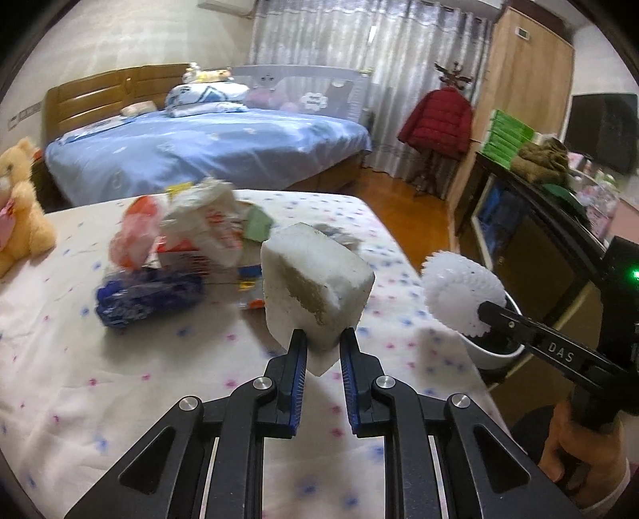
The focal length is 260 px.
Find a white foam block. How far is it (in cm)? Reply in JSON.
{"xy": [318, 285], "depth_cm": 10.3}
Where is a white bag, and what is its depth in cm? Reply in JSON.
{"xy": [203, 215], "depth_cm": 19.2}
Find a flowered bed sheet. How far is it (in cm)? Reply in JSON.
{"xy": [127, 370], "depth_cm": 16.2}
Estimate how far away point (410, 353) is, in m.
0.237
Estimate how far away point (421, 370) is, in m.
0.224
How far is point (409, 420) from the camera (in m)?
0.062
